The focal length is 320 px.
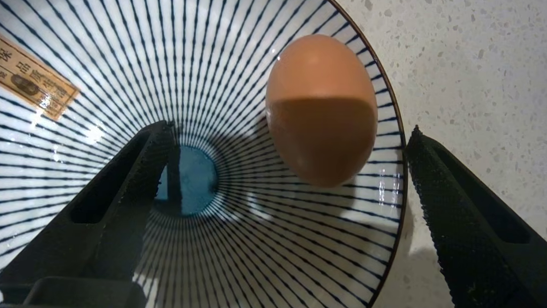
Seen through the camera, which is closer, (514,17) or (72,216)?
(72,216)

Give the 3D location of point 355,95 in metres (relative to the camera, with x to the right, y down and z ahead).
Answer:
(0.029, -0.021, 0.117)

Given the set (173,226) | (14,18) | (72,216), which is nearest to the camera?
(72,216)

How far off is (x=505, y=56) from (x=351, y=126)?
0.144 metres

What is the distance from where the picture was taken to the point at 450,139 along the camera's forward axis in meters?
0.186

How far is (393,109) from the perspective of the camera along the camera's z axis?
13.8cm

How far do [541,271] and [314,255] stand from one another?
8.7 cm

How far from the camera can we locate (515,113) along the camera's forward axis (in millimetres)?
200

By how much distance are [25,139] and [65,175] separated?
19 mm

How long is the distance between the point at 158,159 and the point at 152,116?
3.0 cm

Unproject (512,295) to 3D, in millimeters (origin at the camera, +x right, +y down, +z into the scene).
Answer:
(51, 30, 71)

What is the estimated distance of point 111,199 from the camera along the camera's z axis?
3.35 inches

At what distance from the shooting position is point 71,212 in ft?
0.247

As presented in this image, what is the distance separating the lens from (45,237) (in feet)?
0.221

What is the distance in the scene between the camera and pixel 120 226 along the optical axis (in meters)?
0.080

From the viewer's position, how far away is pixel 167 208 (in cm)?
13.4

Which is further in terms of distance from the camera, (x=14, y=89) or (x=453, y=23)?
(x=453, y=23)

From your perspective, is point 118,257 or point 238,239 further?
point 238,239

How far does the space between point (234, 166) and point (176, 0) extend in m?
0.070

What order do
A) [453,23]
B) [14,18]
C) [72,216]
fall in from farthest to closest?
[453,23] > [14,18] > [72,216]

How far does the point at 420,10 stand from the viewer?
177mm

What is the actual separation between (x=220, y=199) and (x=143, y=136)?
5.0 cm

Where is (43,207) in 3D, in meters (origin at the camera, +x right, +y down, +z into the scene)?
(-0.088, 0.020, 0.117)
